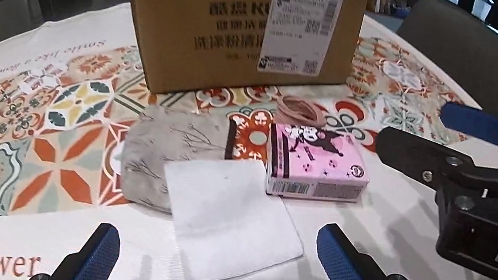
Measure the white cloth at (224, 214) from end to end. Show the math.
Actual size ≈ 7.7 cm
Edge pixels: (173, 226), (283, 202)
Size in the image = √((283 − 173)² + (226 − 202)²) = 113 px
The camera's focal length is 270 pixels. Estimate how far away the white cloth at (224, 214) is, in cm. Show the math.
Depth = focal length × actual size ÷ size in the image = 270 × 7.7 ÷ 113 = 18.4 cm
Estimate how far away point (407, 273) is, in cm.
13.9
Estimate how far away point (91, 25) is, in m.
0.473
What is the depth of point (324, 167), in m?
0.170
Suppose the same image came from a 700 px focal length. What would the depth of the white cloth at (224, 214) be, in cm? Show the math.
Depth = focal length × actual size ÷ size in the image = 700 × 7.7 ÷ 113 = 47.7 cm
